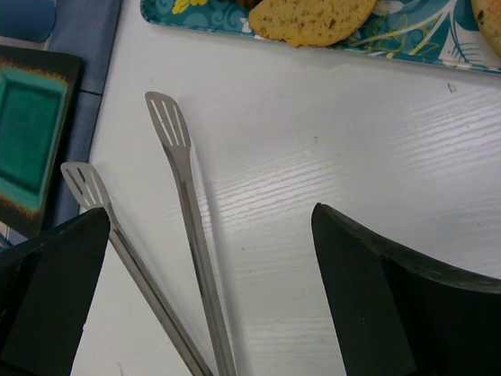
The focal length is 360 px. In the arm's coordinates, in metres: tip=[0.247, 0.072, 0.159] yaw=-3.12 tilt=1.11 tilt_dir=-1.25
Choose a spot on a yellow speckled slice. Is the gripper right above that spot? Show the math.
Yellow speckled slice: pixel (317, 8)
Spot straight below the gripper: (309, 216)
Offset right in the image ≈ 0.024 m
Offset up in the image ≈ 0.140 m
Image right, in the arm's axes = (cos(yaw), sin(yaw)) = (cos(-3.12), sin(-3.12)) = (-1.000, -0.022)
Image up, in the arm's axes = (-sin(yaw), cos(yaw)) = (0.022, -1.000)
Move = offset right · image right + offset up · image up = 0.024 · (-1.000, -0.022) + 0.140 · (0.022, -1.000) = (-0.021, -0.141) m
Goal = tip + move = (0.247, 0.072) + (-0.021, -0.141) = (0.226, -0.069) m
Distance to move = √((-0.021)² + (-0.141)²) = 0.143 m
Lined up (within 0.02 m)? 0.143 ≥ 0.02, so no
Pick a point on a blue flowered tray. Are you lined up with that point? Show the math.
Blue flowered tray: pixel (421, 22)
Spot straight below the gripper: (309, 216)
Offset right in the image ≈ 0.085 m
Offset up in the image ≈ 0.124 m
Image right, in the arm's axes = (cos(yaw), sin(yaw)) = (cos(-3.12), sin(-3.12)) = (-1.000, -0.022)
Image up, in the arm's axes = (-sin(yaw), cos(yaw)) = (0.022, -1.000)
Move = offset right · image right + offset up · image up = 0.085 · (-1.000, -0.022) + 0.124 · (0.022, -1.000) = (-0.082, -0.126) m
Goal = tip + move = (0.247, 0.072) + (-0.082, -0.126) = (0.165, -0.054) m
Distance to move = √((-0.082)² + (-0.126)²) = 0.150 m
Lined up (within 0.02 m)? 0.150 ≥ 0.02, so no
